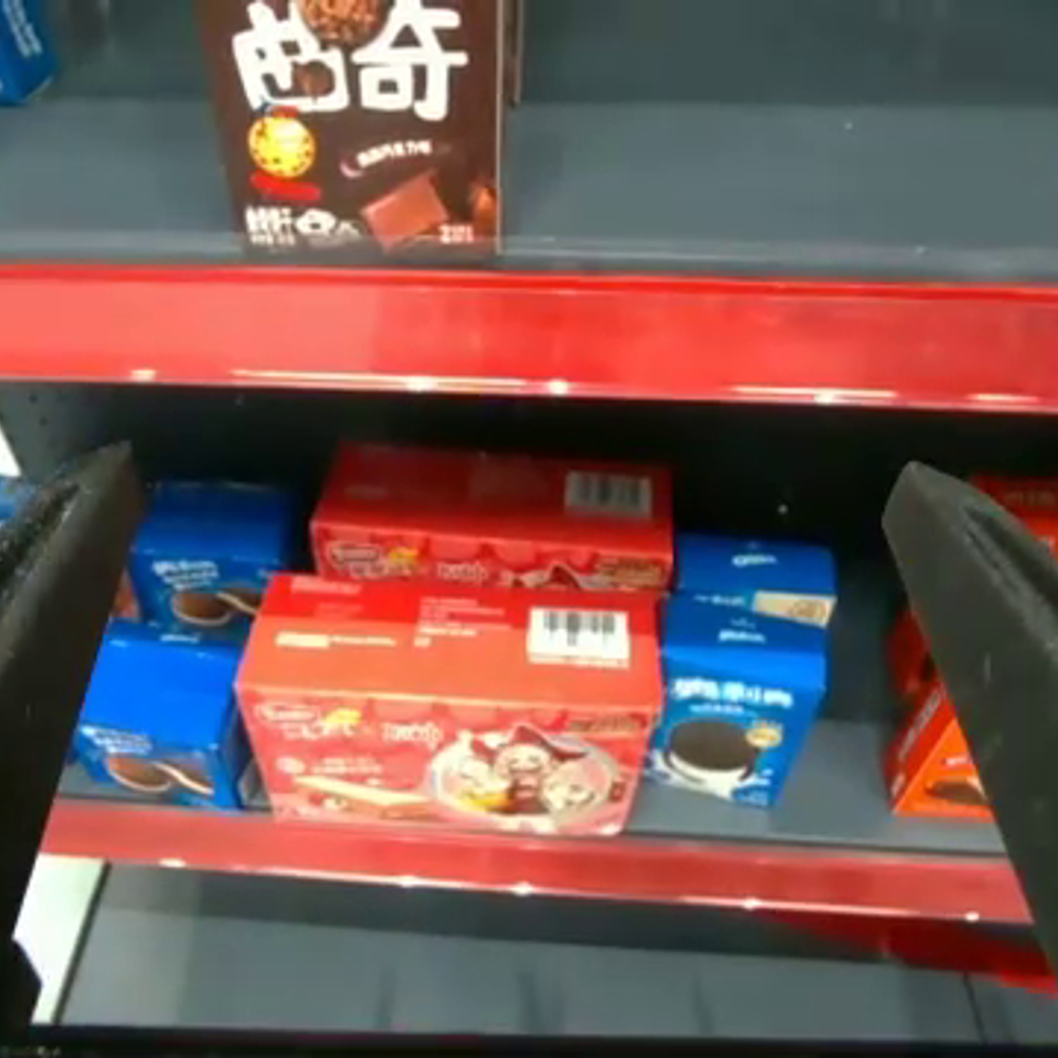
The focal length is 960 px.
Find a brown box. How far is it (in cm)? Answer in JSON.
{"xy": [357, 77], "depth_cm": 28.8}
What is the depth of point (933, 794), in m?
0.627
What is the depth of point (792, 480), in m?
0.776
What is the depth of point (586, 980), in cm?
98.7
